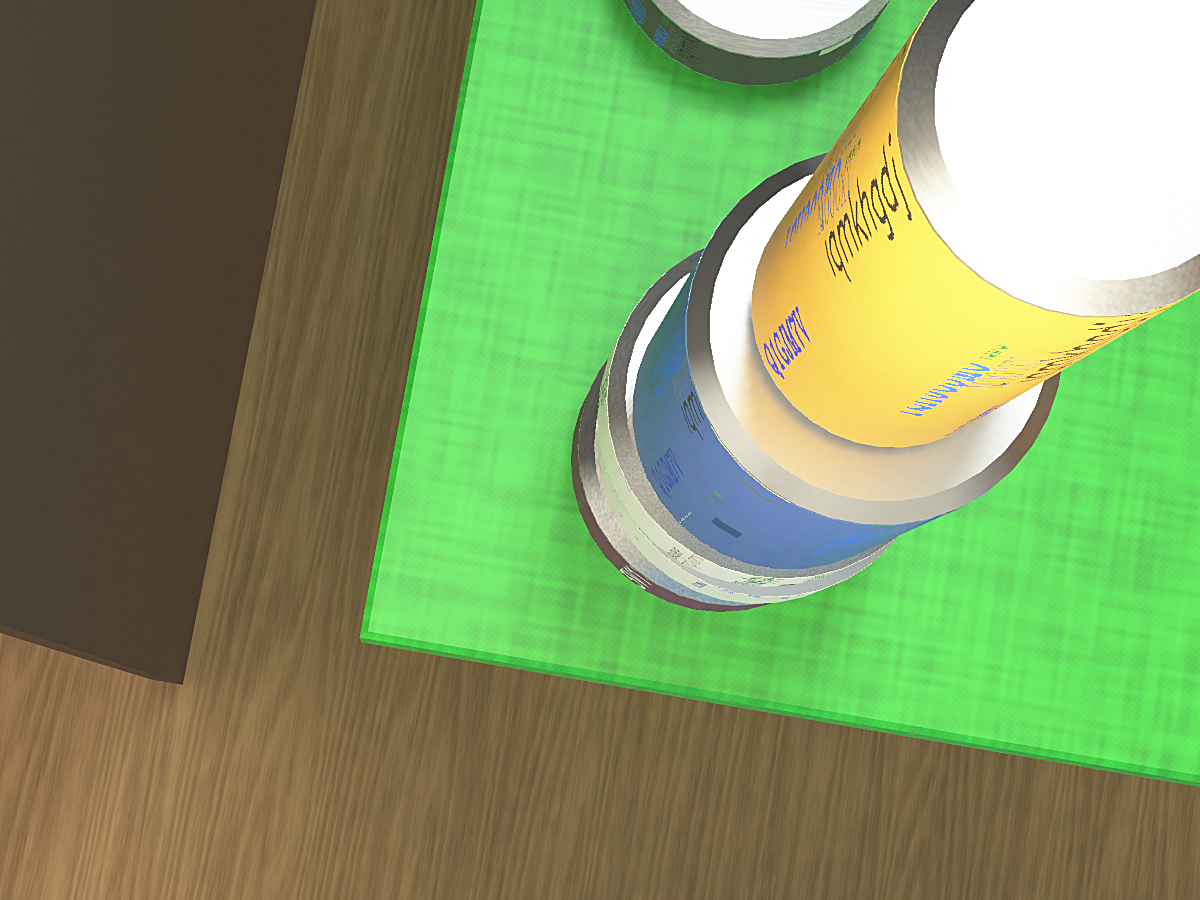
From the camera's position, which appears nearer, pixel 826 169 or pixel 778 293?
pixel 826 169

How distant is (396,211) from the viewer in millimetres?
1400

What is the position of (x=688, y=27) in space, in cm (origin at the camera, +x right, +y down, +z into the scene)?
(2.5, -11.8, 62.2)

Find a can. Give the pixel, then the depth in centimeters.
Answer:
(988, 215), 29.0 centimeters

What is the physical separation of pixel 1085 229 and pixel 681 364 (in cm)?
15.2

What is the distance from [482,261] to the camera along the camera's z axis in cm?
64.0

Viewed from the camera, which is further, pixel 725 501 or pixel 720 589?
pixel 720 589

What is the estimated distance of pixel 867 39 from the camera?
65.9 cm

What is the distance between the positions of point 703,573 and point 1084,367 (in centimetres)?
16.0

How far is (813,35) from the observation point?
62.2cm

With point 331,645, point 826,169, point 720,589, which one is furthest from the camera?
point 331,645

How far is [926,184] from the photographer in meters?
0.293

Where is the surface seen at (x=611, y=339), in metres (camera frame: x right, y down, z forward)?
(0.003, -0.032, 0.640)

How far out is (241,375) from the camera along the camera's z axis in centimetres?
136.7

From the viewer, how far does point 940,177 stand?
29.1 centimetres

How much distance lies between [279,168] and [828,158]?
1.051 m

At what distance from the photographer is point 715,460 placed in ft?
1.443

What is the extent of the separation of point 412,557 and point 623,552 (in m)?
0.065
